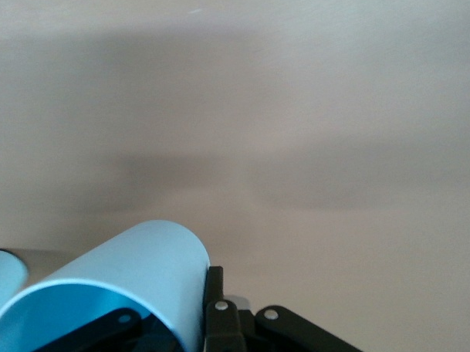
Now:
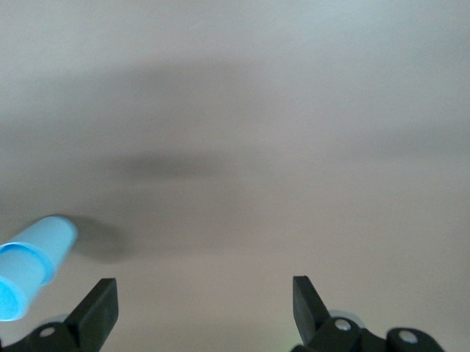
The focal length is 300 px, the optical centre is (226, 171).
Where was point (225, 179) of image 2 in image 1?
[218, 220]
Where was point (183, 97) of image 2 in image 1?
[166, 113]
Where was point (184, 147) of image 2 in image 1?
[165, 178]
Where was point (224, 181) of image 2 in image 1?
[216, 222]
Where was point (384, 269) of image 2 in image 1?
[404, 330]
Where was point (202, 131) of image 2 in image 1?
[191, 159]
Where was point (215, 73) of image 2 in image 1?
[213, 84]
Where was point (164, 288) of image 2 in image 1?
hidden
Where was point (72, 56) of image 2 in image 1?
[7, 45]
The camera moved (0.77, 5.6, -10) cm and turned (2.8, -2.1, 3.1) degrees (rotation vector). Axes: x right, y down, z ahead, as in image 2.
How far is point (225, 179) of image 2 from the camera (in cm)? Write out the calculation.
In image 1: (218, 220)
Lens distortion: small
Without the rotation = (218, 220) rotated by (-2.8, 2.1, -3.1) degrees = (232, 235)
Shift in y = 235 - 179 = 56 px
Pixels from centre = 235 - 171 = 64 px
Depth = (focal length · move down - pixels from centre · move ahead) / shift = (300 · 5.6 - 64 · (-10)) / 56 = (1680 - (-640)) / 56 = 2320 / 56 = 41.4 cm
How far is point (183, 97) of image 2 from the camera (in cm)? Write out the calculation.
In image 1: (166, 113)
Lens distortion: small
Without the rotation = (166, 113) rotated by (-2.8, 2.1, -3.1) degrees = (175, 131)
Shift in y = 131 - 97 = 34 px
Pixels from centre = 131 - 171 = -40 px
Depth = (focal length · move down - pixels from centre · move ahead) / shift = (300 · 5.6 - (-40) · (-10)) / 34 = (1680 - 400) / 34 = 1280 / 34 = 37.6 cm
